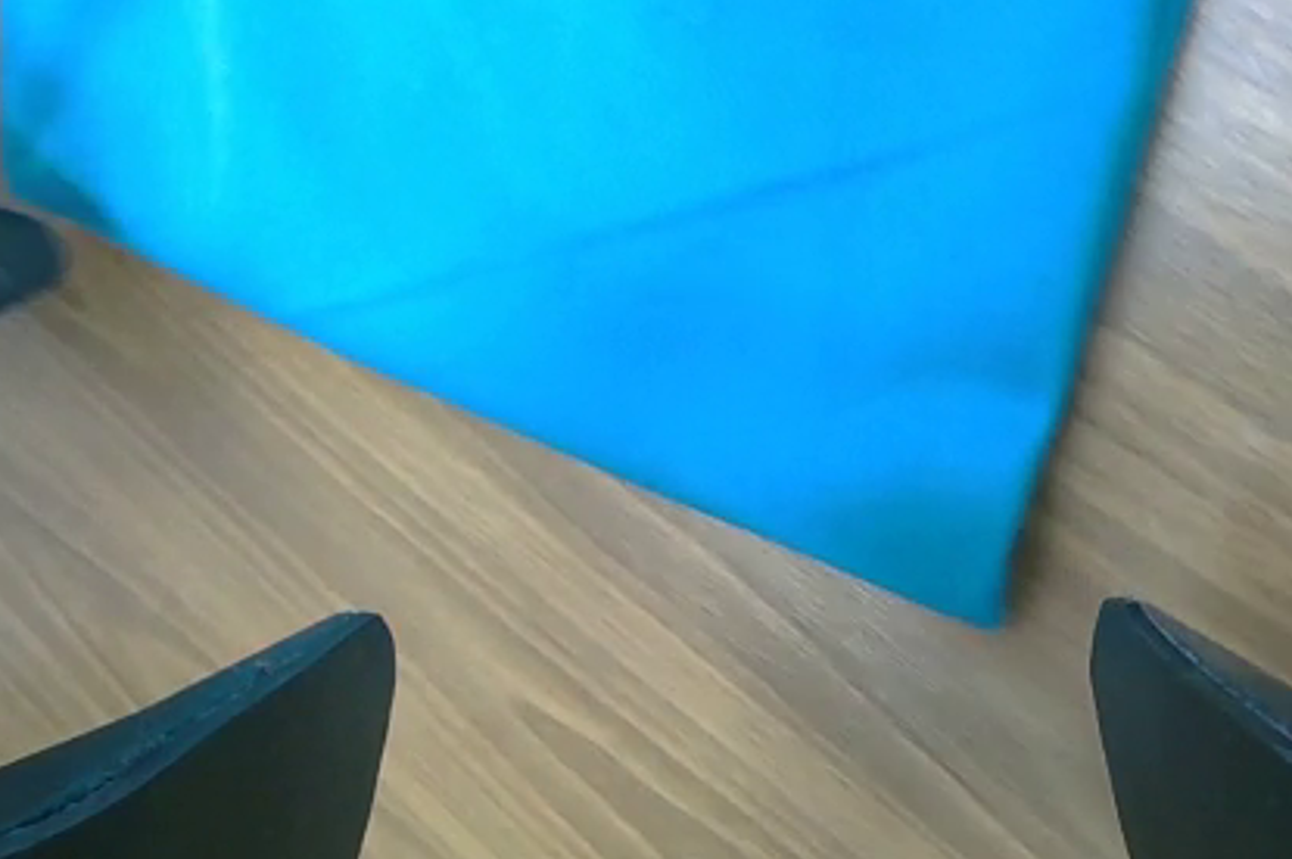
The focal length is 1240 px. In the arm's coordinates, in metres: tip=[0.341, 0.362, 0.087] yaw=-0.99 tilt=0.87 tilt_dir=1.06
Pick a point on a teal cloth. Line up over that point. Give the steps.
Teal cloth: at (661, 85)
Where the gripper would land: (899, 563)
Offset right in the image: about -0.039 m
Offset up in the image: about 0.074 m
Image right, in the arm's axes = (cos(yaw), sin(yaw)) = (cos(-0.99), sin(-0.99)) = (0.549, -0.836)
Image up, in the arm's axes = (-sin(yaw), cos(yaw)) = (0.836, 0.549)
Move = offset right * image right + offset up * image up = -0.039 * (0.549, -0.836) + 0.074 * (0.836, 0.549) = (0.040, 0.073) m
New position = tip + move = (0.341, 0.362) + (0.040, 0.073) = (0.381, 0.435) m
Distance to move = sqrt(0.040^2 + 0.073^2) = 0.083 m
Lined up before moving (within 0.02 m)? 0.083 >= 0.02, so no
